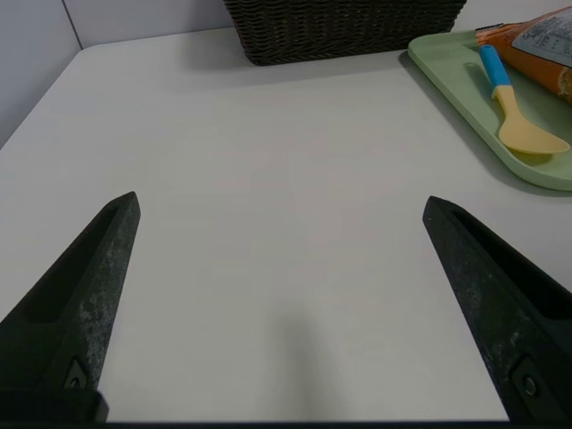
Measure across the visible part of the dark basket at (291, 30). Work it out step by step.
Actual size ≈ 22.5 cm
Edges: (238, 32), (439, 32)
Size in the image = 439 − 238 = 201 px
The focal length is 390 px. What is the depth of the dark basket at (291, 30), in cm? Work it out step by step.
Distance = focal length × actual size / size in the image = 390 × 22.5 / 201 = 43.7 cm
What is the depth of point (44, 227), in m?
0.280
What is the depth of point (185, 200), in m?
0.283
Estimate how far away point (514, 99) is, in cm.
31.0
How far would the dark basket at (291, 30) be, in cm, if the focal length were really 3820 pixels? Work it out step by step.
Distance = focal length × actual size / size in the image = 3820 × 22.5 / 201 = 427.6 cm
